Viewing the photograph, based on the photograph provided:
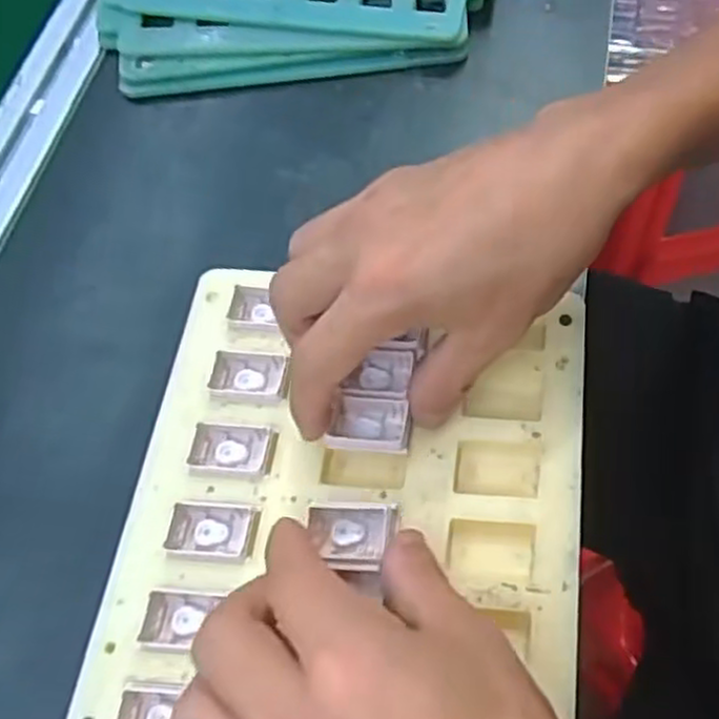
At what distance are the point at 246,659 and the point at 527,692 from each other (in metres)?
0.09

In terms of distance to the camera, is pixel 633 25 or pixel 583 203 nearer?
pixel 583 203

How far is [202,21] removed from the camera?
1.459 ft

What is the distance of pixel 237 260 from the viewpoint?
0.41m

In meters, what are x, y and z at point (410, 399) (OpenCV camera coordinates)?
(0.022, 0.015, 0.308)

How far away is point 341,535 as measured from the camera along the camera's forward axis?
308mm

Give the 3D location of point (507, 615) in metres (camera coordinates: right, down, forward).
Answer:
(0.058, 0.096, 0.293)

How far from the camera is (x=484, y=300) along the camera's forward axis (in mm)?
263

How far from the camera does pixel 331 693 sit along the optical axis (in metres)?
0.22

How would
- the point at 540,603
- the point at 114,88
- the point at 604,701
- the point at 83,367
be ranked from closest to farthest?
1. the point at 540,603
2. the point at 83,367
3. the point at 114,88
4. the point at 604,701

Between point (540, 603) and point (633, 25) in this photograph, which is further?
point (633, 25)

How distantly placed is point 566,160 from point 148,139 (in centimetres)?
27.1

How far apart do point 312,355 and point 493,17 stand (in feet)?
0.88

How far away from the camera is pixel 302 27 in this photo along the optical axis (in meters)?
0.43

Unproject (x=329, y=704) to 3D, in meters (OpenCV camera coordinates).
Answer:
(-0.005, 0.090, 0.218)

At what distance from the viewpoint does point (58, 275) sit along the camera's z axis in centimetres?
40.8

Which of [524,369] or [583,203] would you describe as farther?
[524,369]

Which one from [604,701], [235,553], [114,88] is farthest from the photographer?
[604,701]

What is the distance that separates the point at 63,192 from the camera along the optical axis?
0.43m

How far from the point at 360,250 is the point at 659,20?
23.72 inches

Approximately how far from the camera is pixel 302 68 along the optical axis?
43.3 cm

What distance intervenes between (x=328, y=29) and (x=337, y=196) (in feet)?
0.33

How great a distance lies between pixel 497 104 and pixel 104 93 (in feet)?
0.73
